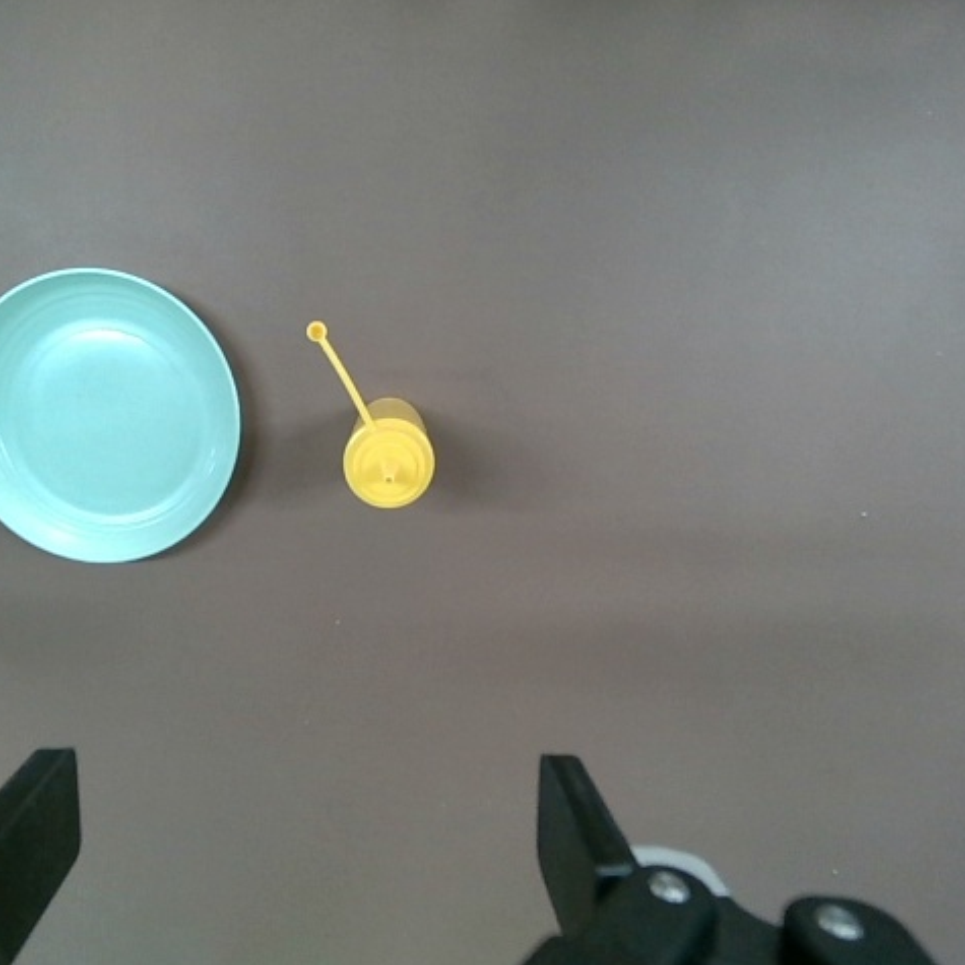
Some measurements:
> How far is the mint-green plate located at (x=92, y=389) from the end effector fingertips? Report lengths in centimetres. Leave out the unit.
44.1
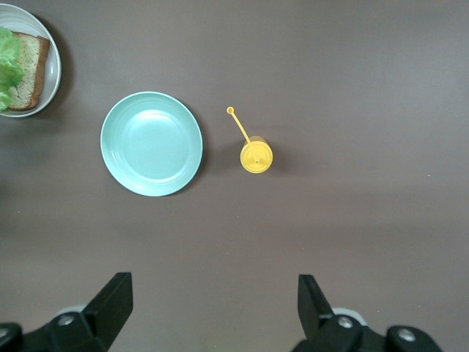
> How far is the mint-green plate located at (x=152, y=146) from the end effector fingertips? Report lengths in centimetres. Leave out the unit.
44.3
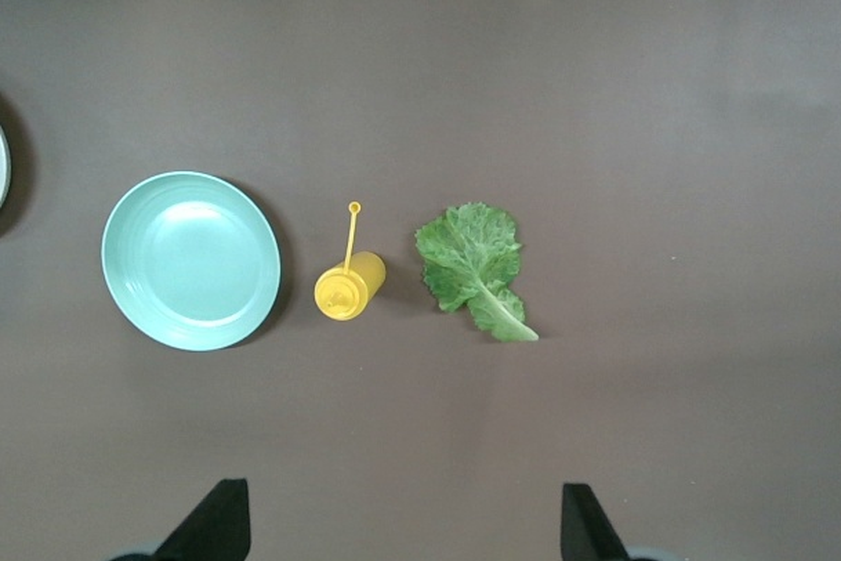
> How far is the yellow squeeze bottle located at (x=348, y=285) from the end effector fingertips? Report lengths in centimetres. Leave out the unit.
31.6
